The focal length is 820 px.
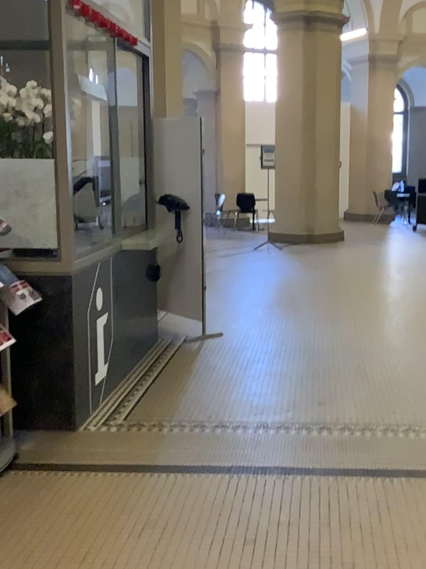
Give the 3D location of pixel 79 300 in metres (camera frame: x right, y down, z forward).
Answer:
(-0.77, 0.09, 4.80)

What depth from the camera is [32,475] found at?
4.17 metres

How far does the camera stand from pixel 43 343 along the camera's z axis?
480 cm

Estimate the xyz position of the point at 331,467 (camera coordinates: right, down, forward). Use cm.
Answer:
(61, 94, 418)

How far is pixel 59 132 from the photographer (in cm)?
466

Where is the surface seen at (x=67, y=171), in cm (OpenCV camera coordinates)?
(-82, -64, 473)

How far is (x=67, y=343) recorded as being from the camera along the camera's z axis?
4.81m

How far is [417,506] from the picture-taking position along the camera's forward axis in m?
3.69

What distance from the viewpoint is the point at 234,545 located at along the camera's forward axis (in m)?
3.38

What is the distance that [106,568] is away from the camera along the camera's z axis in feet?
10.5

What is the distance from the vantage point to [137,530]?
355 cm

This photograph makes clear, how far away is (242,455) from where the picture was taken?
439 centimetres
